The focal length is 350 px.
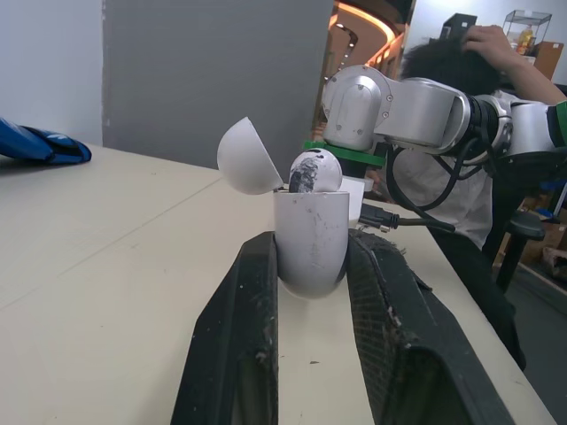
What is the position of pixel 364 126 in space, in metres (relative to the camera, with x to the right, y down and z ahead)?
(0.067, -0.072, 0.292)

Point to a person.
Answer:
(472, 208)

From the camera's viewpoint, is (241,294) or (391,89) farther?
(391,89)

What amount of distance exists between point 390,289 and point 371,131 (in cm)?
25.1

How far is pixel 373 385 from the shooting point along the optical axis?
70mm

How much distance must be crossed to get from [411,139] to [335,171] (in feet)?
0.735

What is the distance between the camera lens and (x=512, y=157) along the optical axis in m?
0.312

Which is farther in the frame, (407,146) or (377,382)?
(407,146)

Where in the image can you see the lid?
(249,158)

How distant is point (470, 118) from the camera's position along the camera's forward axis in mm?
303

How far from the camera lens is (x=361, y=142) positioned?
296mm

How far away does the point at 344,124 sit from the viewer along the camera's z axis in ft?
0.956

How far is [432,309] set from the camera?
6.4cm

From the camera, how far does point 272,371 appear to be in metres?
0.060

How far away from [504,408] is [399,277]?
26 mm

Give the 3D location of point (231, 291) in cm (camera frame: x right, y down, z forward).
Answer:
(-1.0, 1.6, 7.0)

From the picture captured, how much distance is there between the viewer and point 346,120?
29.0 centimetres

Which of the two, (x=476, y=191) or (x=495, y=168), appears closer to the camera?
(x=495, y=168)

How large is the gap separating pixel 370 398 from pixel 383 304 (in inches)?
0.93
